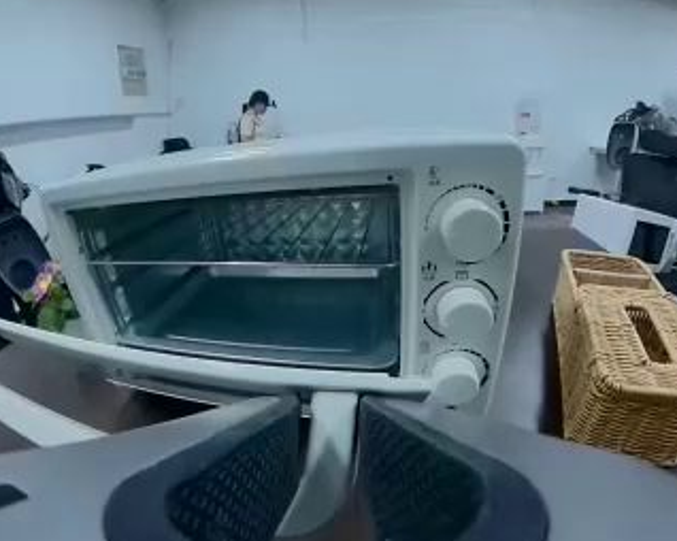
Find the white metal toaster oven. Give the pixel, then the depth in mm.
(463, 237), 183 millimetres
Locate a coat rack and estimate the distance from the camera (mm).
No coat rack in view, so I can't say.
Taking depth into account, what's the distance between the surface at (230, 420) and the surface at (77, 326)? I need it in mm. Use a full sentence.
The straight-line distance between the surface at (230, 420) and the surface at (77, 326) is 481 millimetres.
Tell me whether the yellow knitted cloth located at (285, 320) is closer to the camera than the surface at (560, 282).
No yellow knitted cloth in view, so I can't say.
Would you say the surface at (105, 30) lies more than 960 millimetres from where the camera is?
Yes.
